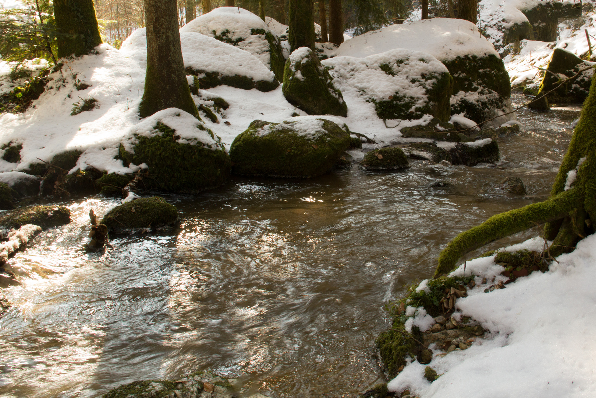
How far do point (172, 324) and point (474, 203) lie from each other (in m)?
5.15

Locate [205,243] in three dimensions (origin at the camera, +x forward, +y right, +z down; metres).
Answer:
(5.22, -1.35, 0.64)

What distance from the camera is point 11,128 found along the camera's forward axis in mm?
8906

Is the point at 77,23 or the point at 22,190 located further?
the point at 77,23

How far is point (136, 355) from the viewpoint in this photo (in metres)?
3.01

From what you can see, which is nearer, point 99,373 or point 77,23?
point 99,373

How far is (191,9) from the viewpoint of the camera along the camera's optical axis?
2791cm

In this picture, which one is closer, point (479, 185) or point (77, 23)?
point (479, 185)

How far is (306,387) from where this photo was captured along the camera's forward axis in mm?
2508

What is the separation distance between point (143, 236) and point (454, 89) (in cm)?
1183

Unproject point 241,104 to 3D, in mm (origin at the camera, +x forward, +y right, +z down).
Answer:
(11445, -1821, -3023)

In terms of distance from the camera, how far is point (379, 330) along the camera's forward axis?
3051mm

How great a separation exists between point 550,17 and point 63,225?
4453 cm

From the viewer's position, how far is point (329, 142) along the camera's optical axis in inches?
331

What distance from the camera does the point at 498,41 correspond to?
3186cm

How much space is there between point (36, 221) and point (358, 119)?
915cm

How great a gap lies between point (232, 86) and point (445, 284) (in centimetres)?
1126

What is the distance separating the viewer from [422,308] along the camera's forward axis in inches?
106

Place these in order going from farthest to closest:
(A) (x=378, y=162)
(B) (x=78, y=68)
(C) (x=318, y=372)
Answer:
(B) (x=78, y=68)
(A) (x=378, y=162)
(C) (x=318, y=372)

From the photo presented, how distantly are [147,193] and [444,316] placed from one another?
6514mm

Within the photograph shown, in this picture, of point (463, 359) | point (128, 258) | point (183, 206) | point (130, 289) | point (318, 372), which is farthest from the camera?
point (183, 206)

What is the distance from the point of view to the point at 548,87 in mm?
16812

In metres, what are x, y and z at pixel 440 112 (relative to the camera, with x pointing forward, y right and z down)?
(11.62, 4.64, -2.82)
